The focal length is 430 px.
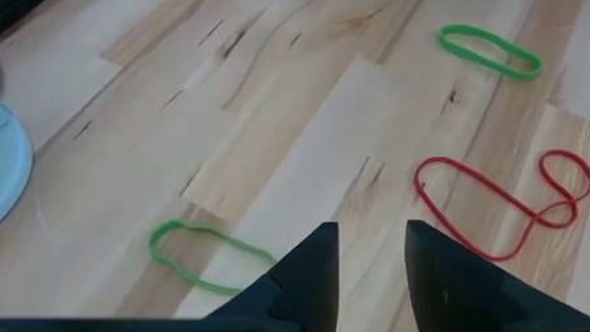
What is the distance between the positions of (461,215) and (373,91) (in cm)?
10.1

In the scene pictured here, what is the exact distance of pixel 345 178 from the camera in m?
0.25

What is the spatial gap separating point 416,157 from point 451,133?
1.18 inches

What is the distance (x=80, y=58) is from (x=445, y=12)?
26.8cm

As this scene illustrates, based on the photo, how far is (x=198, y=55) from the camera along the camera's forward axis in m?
0.31

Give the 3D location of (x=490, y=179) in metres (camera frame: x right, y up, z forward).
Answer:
(0.119, -0.008, 0.249)

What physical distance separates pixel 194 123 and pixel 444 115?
162mm

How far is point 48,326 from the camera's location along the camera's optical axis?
0.04 metres

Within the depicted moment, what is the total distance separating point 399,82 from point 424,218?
100 millimetres

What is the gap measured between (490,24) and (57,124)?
12.22 inches

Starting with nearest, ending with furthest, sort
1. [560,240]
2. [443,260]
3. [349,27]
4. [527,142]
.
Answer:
[443,260], [560,240], [527,142], [349,27]

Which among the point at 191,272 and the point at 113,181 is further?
the point at 113,181

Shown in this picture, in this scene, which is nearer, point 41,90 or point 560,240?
point 560,240

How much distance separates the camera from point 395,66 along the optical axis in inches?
11.61

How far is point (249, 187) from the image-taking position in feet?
0.83

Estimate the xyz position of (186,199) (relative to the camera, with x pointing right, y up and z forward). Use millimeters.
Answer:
(-62, -19, 252)

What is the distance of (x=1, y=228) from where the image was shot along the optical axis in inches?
9.81

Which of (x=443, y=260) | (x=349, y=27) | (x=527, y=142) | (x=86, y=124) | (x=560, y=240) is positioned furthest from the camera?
(x=349, y=27)

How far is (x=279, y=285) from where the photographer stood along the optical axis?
0.234 feet

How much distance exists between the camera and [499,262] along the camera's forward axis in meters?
0.22

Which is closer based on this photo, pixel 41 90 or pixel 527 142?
pixel 527 142

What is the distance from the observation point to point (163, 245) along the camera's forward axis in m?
0.24

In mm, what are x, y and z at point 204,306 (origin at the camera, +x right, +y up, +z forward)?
(-45, -72, 222)
